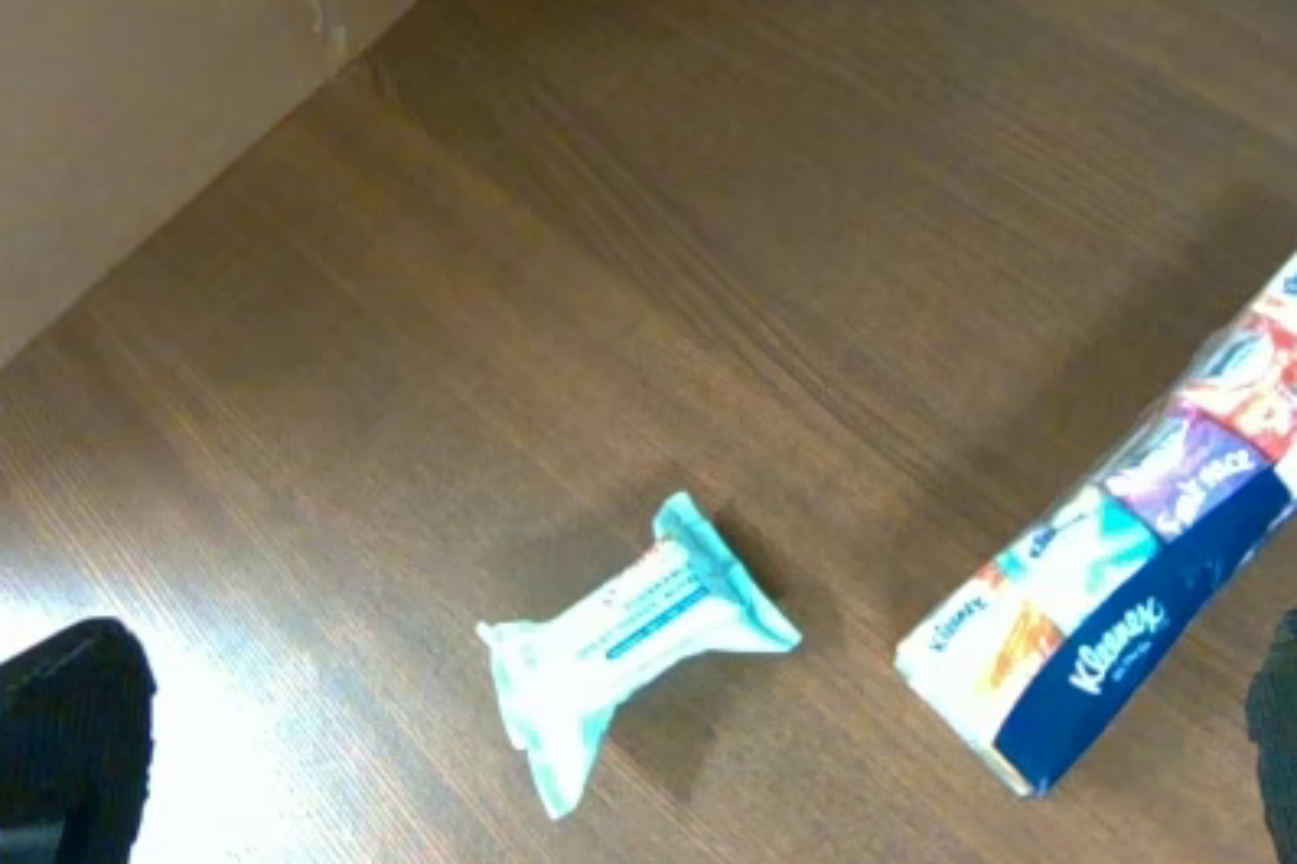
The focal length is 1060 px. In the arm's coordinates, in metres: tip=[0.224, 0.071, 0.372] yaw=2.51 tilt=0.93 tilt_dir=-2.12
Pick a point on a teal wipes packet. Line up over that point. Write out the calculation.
Teal wipes packet: at (679, 608)
Spot straight below the gripper: (833, 808)
Error right in the image: about -0.061 m
Error up in the image: about 0.073 m
Image right, in the arm's axes = (cos(yaw), sin(yaw)) = (cos(2.51), sin(2.51)) = (-0.807, 0.590)
Image up, in the arm's axes = (-sin(yaw), cos(yaw)) = (-0.590, -0.807)
Move = error right * image right + error up * image up = -0.061 * (-0.807, 0.590) + 0.073 * (-0.590, -0.807) = (0.006, -0.095) m
Goal = tip + move = (0.224, 0.071) + (0.006, -0.095) = (0.230, -0.024) m
Distance to move = sqrt(0.006^2 + (-0.095)^2) = 0.095 m
Lined up before the move (within 0.02 m)? 0.095 >= 0.02, so no
